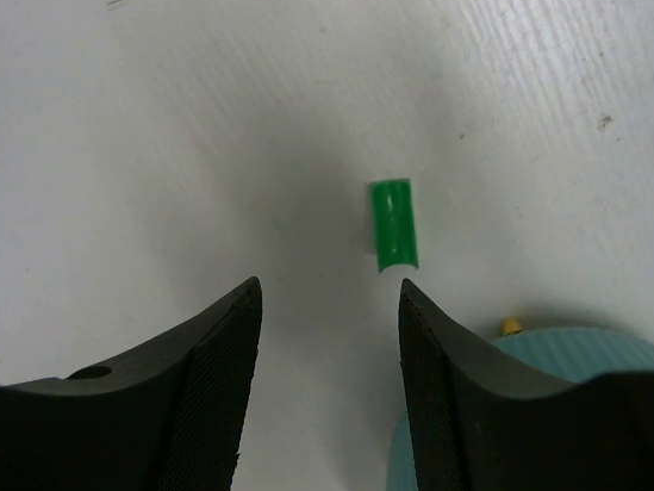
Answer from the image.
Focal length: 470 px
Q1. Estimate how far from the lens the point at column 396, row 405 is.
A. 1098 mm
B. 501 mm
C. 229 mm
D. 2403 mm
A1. C. 229 mm

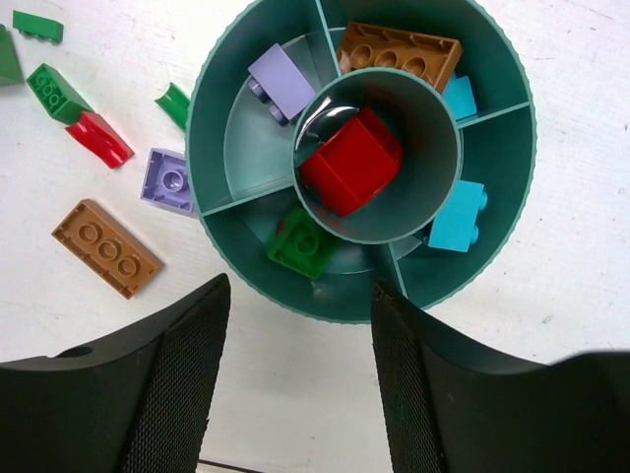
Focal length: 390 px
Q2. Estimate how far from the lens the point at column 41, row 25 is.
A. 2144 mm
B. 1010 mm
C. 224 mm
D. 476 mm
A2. C. 224 mm

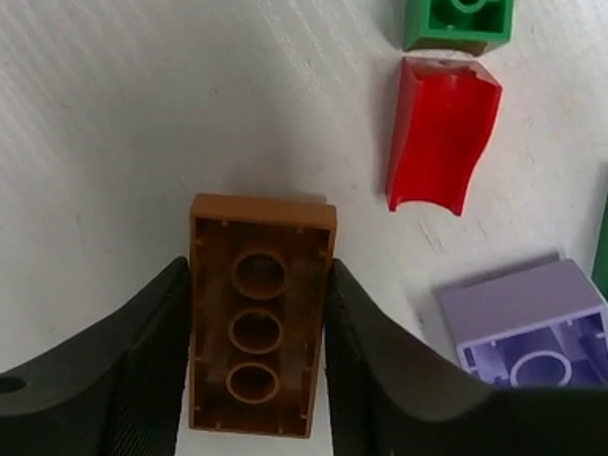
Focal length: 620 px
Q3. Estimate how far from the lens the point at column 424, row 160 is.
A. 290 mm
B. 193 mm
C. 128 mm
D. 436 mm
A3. C. 128 mm

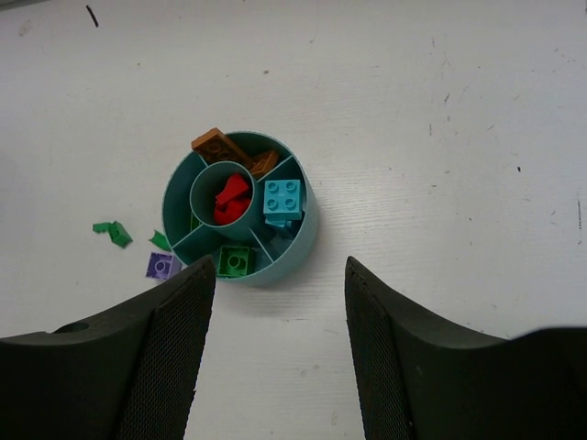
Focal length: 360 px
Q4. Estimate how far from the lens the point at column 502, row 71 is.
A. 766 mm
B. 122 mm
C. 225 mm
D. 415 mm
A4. D. 415 mm

